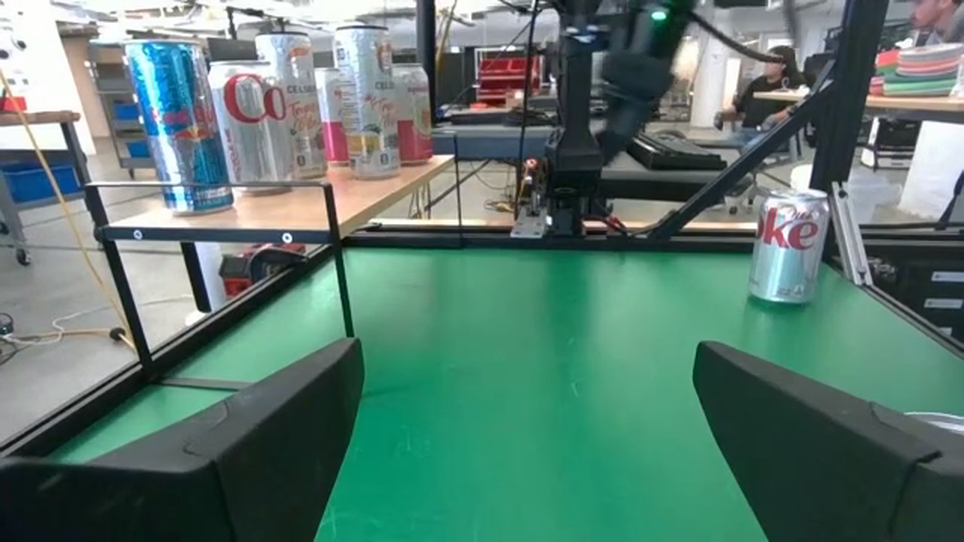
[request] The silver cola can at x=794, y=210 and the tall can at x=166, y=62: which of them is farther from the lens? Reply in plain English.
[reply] The silver cola can sits farther back.
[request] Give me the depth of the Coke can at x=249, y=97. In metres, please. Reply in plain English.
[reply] The Coke can at x=249, y=97 sits about 0.443 meters away.
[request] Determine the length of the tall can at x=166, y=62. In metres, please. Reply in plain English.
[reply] Roughly 0.131 meters at its longest.
